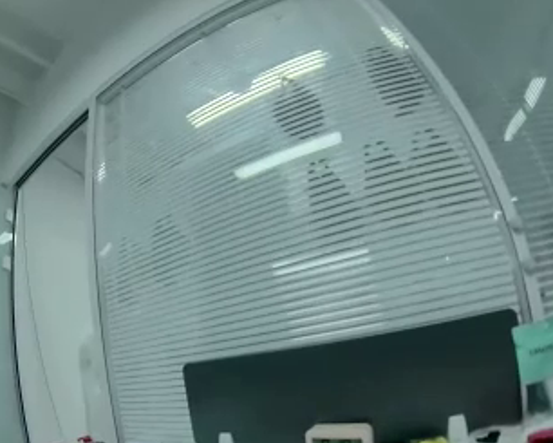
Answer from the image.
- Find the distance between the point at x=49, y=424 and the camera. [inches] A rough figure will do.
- 41 in.
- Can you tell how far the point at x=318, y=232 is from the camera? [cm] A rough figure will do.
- 72 cm.
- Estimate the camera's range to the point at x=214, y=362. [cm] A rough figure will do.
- 59 cm.
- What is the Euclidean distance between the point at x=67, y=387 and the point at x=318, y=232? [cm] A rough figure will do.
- 203 cm.
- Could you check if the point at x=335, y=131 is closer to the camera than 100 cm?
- Yes.
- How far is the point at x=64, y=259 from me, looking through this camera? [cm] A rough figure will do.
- 176 cm.
